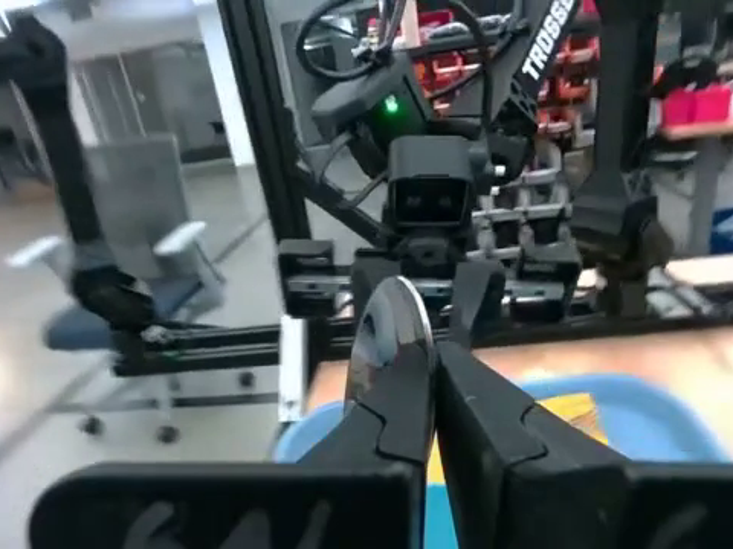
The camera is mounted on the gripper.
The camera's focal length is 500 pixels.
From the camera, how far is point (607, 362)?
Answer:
About 50 centimetres from the camera.
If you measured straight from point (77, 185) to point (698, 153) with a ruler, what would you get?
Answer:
Around 243 centimetres.
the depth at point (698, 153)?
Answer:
The camera is 214 centimetres from point (698, 153).
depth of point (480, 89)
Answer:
About 39 centimetres from the camera.
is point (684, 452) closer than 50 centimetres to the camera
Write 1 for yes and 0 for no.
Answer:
1
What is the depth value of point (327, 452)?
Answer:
I'd estimate 6 centimetres.
